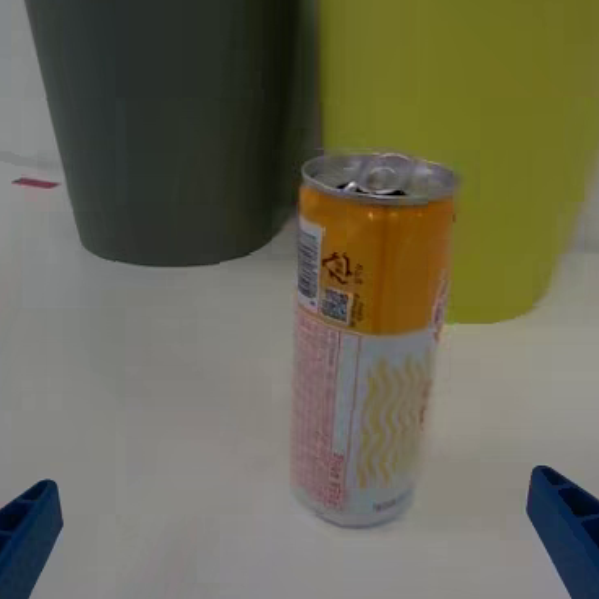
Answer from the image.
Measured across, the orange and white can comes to 47 mm.
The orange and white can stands 133 mm high.
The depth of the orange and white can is 188 mm.
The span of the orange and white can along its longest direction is 137 mm.
